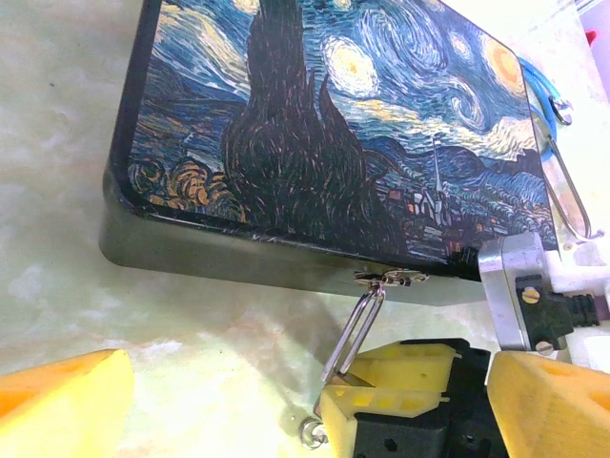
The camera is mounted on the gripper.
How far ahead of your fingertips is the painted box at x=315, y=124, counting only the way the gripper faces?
0.083 m
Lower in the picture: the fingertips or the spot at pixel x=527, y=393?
the spot at pixel x=527, y=393
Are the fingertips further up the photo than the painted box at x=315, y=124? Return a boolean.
false
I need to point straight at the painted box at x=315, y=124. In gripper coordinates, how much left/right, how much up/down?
0.001 m right, 0.036 m up
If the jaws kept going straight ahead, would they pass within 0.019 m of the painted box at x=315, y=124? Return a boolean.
false
